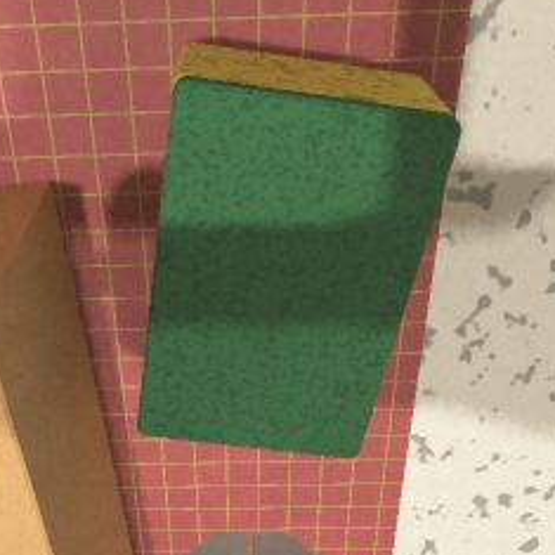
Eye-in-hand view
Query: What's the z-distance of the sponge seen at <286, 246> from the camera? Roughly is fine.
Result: 19 cm
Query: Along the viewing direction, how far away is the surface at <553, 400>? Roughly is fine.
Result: 27 cm
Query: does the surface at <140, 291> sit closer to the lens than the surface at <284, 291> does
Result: no
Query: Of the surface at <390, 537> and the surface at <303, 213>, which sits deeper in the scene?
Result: the surface at <390, 537>
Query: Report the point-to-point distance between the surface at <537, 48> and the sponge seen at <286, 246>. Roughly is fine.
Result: 9 cm
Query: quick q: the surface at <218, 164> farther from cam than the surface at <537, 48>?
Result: no
